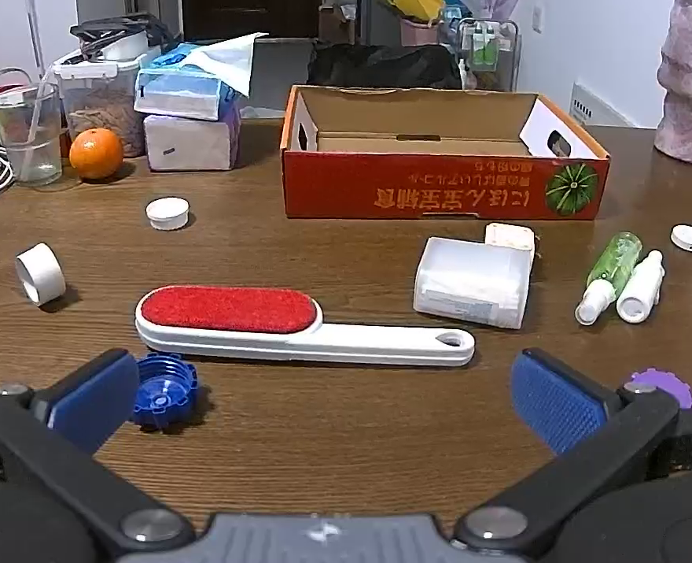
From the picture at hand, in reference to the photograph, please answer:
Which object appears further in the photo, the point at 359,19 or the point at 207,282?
the point at 359,19

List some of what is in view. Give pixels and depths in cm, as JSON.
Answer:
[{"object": "blue cap", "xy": [165, 390], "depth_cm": 35.6}, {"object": "lint brush", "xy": [299, 324], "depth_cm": 38.7}]

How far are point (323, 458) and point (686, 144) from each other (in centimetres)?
68.6

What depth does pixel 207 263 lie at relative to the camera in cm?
49.2

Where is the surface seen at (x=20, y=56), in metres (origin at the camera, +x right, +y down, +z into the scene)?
(-1.636, -1.084, 2.458)

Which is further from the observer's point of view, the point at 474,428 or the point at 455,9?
the point at 455,9

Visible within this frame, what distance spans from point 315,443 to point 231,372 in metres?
0.082

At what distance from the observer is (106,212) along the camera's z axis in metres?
0.563

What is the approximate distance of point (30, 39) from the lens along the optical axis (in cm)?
242.3

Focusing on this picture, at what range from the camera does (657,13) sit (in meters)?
1.151

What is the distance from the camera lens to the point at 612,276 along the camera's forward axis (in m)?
0.440

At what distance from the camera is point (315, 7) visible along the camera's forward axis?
4481 mm

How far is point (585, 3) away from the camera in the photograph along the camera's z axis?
151.6 cm

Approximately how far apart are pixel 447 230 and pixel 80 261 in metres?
0.339

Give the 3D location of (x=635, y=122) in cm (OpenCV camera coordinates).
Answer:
(73.8, -38.1, 132.0)

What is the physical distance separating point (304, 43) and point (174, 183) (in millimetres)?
4237

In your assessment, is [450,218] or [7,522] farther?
[450,218]

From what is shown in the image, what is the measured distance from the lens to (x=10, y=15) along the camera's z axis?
92.03 inches
